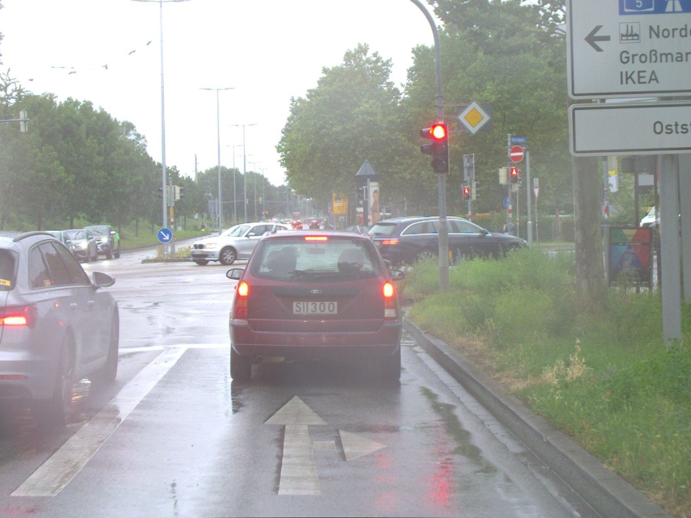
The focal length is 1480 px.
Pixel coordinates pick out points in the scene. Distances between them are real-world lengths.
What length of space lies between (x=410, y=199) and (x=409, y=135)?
629 millimetres

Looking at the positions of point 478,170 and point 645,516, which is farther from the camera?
point 478,170

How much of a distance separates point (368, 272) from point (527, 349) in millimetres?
1713

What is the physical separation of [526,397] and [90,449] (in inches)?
145

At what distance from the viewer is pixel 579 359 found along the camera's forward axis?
14151 mm

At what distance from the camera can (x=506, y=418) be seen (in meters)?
11.9

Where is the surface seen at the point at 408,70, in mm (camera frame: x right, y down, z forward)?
(629, -1863, 14695)

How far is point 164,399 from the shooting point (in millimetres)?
13267

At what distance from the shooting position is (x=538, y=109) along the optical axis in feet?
47.9

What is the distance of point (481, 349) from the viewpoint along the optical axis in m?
16.6

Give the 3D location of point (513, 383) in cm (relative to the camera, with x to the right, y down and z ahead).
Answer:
(148, 109, 1313)

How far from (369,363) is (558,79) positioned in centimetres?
332

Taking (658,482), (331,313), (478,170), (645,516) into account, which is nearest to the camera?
(645,516)

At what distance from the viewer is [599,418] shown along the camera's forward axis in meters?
9.80

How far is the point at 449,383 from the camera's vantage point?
571 inches

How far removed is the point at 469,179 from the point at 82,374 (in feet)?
16.0

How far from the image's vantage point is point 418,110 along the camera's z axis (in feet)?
48.0

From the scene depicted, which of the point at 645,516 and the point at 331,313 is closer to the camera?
the point at 645,516

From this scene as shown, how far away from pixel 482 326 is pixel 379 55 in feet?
13.6

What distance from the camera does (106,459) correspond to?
955 cm

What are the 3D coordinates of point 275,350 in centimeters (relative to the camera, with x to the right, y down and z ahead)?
(-65, 85, 1380)

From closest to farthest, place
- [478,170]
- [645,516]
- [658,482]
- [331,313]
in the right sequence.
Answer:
[645,516] < [658,482] < [331,313] < [478,170]

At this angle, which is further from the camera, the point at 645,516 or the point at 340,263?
the point at 340,263
